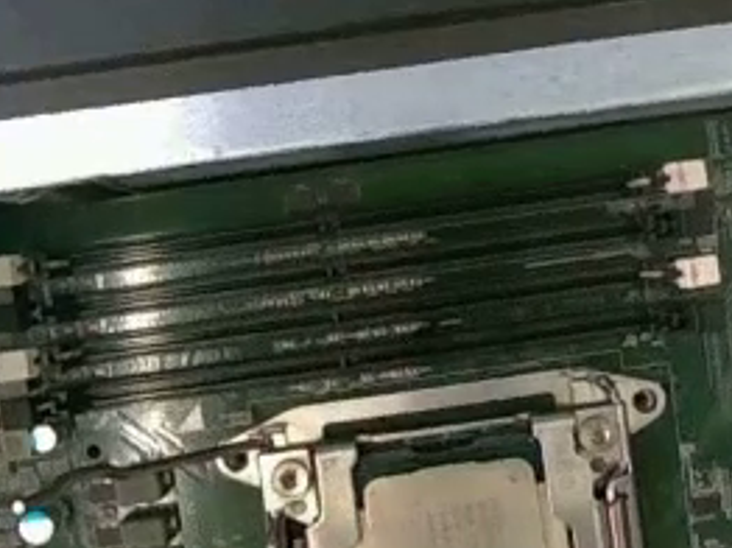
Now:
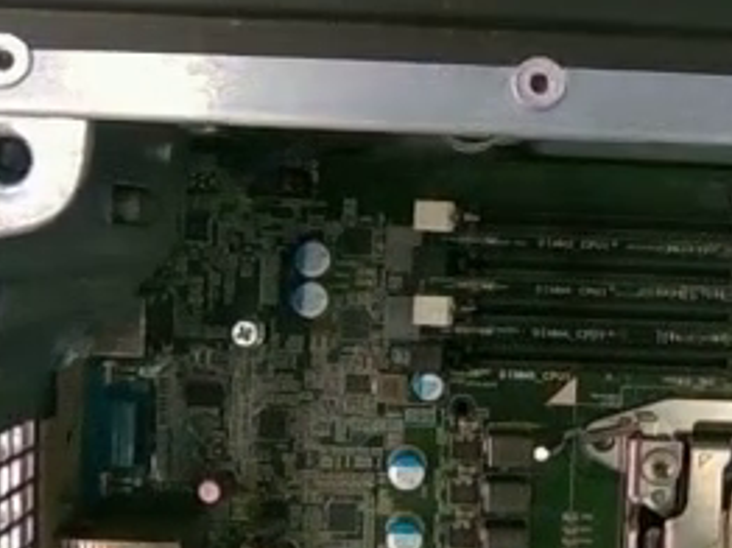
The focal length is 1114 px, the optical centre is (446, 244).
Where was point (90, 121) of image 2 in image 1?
out of view
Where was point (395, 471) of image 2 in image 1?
[25, 527]
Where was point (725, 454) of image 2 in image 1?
[350, 454]
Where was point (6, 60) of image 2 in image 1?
out of view
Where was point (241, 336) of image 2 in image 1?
out of view
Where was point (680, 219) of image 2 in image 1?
[272, 227]
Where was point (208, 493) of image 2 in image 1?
out of view
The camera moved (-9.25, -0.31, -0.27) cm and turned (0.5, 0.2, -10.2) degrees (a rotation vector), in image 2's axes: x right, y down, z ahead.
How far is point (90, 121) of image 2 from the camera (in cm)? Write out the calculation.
Same point in image 1: out of view, so can't triangulate
Depth by eye ≈ 10.5 cm
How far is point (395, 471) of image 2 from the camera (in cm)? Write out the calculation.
Same point in image 1: (25, 527)
Lens distortion: small
With the camera's turn undone = (25, 527) rotated by (-0.5, -0.2, 10.2) degrees = (-25, 458)
Shift in x = -25 - 395 = -420 px
Pixels from centre = -25 - 446 = -471 px
Depth = (focal length × move right - pixels from centre × move ahead) / shift = (1114 × (-9.25) - (-471) × (-0.27)) / (-420) = (-10304.5 - 127.17) / (-420) = -10431.67 / (-420) = 24.8 cm
